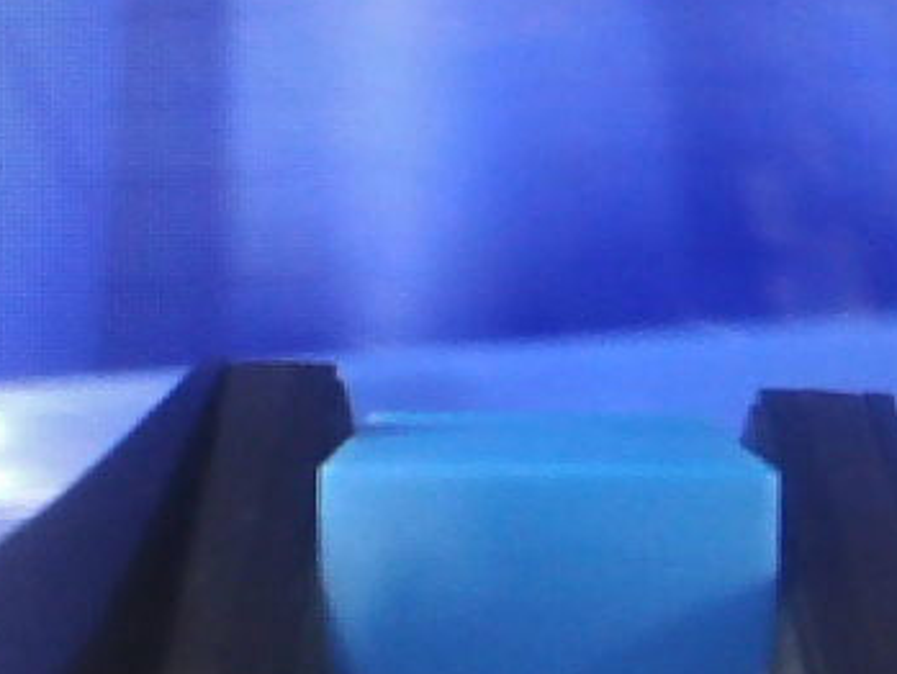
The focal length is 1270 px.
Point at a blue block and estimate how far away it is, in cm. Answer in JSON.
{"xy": [548, 585], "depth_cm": 9.2}
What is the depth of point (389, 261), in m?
0.364
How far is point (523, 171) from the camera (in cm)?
38.3
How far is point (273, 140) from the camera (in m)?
0.383
